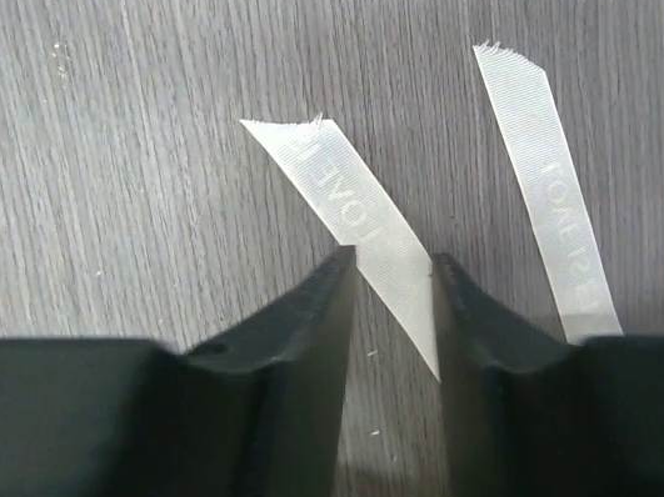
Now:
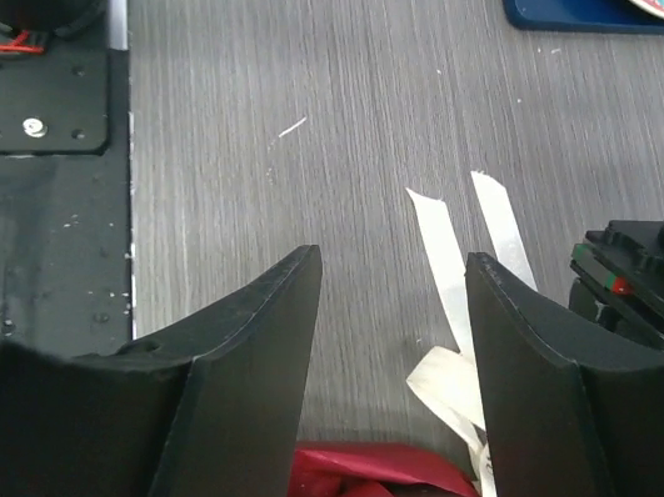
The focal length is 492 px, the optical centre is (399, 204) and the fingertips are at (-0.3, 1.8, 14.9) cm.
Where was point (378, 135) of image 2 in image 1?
out of view
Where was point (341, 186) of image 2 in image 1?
[216, 76]
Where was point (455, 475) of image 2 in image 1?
out of view
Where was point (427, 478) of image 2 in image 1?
out of view
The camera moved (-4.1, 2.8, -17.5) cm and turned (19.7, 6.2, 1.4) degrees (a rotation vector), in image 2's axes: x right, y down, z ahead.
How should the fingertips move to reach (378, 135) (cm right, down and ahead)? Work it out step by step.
Match in image 1: out of view, so can't triangulate
Depth by eye ≈ 35.5 cm
Right of the camera = (x − centre x) × depth / focal length = (378 − 399) × 35.5 / 492 = -1.5 cm
Down from the camera = (y − centre y) × depth / focal length = (135 − 204) × 35.5 / 492 = -5.0 cm
Offset = (right, down, depth) − fingertips = (-1.5, -5.0, 35.5) − (-0.3, 1.8, 14.9) = (-1.2, -6.8, 20.6) cm
If I closed now, would that point be between the fingertips? no
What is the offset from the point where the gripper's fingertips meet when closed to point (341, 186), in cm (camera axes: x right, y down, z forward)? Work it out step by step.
Match in image 1: (216, 76)
Lens distortion: small
Corrected for the turn = (216, 76) rotated by (-19.7, -6.2, -1.4) degrees = (157, 252)
Disparity in x = 157 − 341 = -184 px
Pixels from centre = 157 − 399 = -242 px
Depth = (focal length × move right − pixels from centre × move ahead) / disparity = (492 × (-4.1) − (-242) × (-17.5)) / (-184) = (-2017.2 − 4235) / (-184) = -6252.2 / (-184) = 34.0 cm
Right of the camera = (x − centre x) × depth / focal length = (341 − 399) × 34.0 / 492 = -4.0 cm
Down from the camera = (y − centre y) × depth / focal length = (186 − 204) × 34.0 / 492 = -1.2 cm
Offset = (right, down, depth) − fingertips = (-4.0, -1.2, 34.0) − (-0.3, 1.8, 14.9) = (-3.7, -3.0, 19.1) cm
If I closed now, would that point be between the fingertips? no
